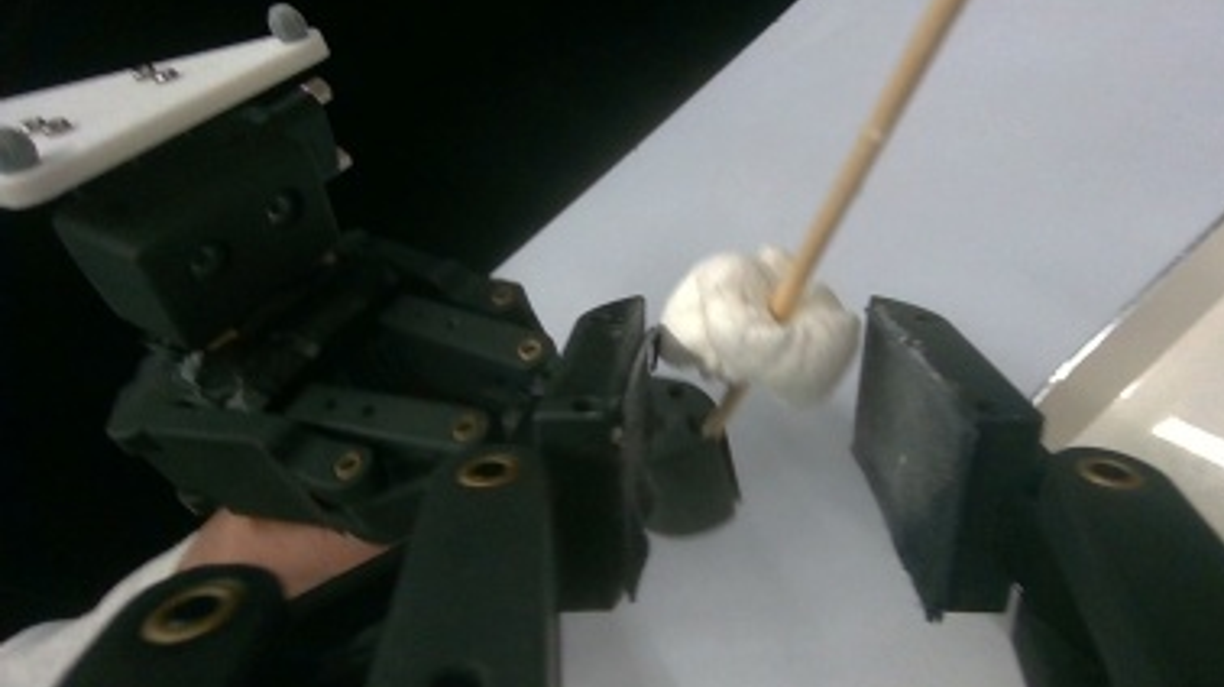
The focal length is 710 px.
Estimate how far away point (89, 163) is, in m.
0.11
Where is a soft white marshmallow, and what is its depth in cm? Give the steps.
Pixel: (726, 338)
Opposite edges: (676, 293), (855, 348)
Size in the image = √((855 - 676)² + (348 - 293)²) = 187 px
True size ≈ 2.4 cm
Depth = focal length · true size / size in the image = 710 · 2.4 / 187 = 9.1 cm
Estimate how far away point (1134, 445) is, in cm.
18.6
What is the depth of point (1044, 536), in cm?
6.7
